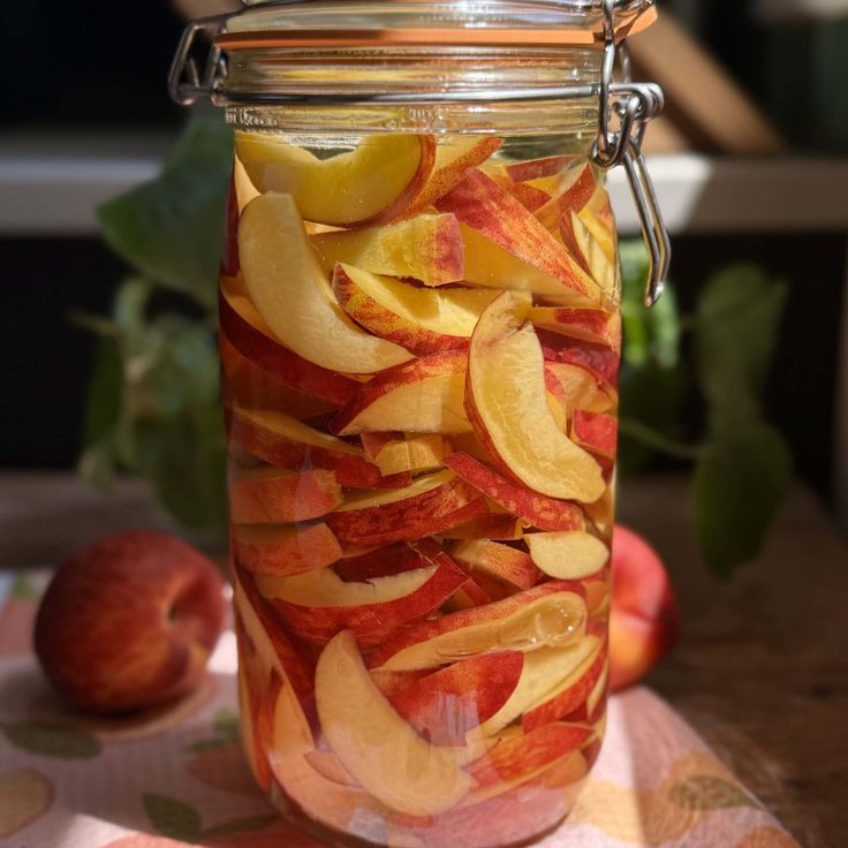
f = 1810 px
Depth reading at the green leaf at (179, 213) in mm? Roughly is fine.
Answer: 663mm
Who's farther from the camera here, the whole peach at (129, 621) or the orange rubber gasket at (425, 37)?
Answer: the whole peach
The sliced peach at (489, 629) is how far from the camera in mm? Roughly is fine.
Answer: 489mm
What distance separates the jar neck at (416, 88) from the camera in mm? Roughly is fine.
Answer: 465mm
What's the distance from my viewpoint to the spot at (384, 512) in mm? Roughly is fine.
Answer: 477mm
How far is it from the orange rubber gasket at (425, 37) over to the jar neck at (416, 88) in mm? Roughly is fine.
Answer: 20mm
